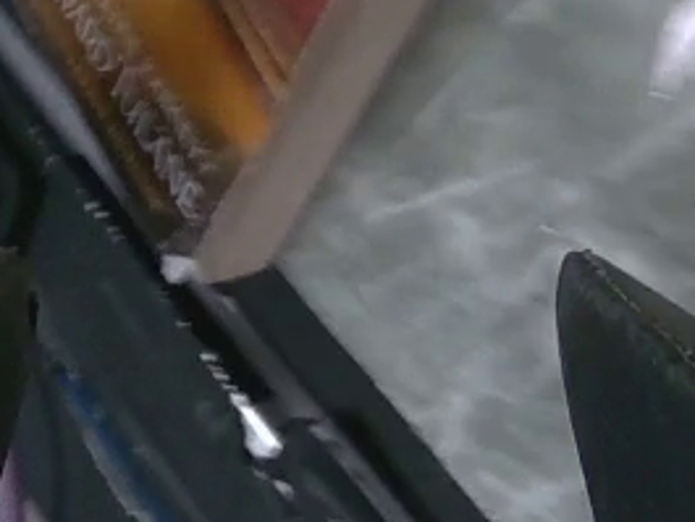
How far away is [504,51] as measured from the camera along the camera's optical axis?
0.213 m

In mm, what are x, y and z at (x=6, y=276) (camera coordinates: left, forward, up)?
(45, 137, -2)

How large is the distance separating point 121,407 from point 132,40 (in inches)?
4.91

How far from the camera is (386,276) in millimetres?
248

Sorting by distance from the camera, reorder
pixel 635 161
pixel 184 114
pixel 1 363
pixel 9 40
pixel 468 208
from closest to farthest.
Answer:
1. pixel 1 363
2. pixel 635 161
3. pixel 468 208
4. pixel 184 114
5. pixel 9 40

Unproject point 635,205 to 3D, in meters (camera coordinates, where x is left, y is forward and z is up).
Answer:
(-0.056, 0.201, 0.011)

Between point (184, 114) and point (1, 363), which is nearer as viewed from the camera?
point (1, 363)

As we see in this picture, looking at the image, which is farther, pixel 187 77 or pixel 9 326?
pixel 187 77

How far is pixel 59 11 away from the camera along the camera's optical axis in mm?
290

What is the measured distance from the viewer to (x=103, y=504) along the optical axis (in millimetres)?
343

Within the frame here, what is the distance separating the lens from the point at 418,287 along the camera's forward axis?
24.2 cm

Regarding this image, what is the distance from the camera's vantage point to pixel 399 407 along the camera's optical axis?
0.254 metres

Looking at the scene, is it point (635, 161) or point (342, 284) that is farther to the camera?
point (342, 284)

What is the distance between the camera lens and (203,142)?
246 millimetres

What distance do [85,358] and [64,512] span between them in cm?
5.9

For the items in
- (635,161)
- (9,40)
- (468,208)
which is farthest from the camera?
(9,40)

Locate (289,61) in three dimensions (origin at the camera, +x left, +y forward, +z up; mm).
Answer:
(13, 220, 43)

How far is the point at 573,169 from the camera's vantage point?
208mm

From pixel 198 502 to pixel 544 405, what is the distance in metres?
0.130

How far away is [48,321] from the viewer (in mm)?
350

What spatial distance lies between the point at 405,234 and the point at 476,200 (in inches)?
0.89

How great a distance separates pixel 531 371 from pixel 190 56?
0.356ft
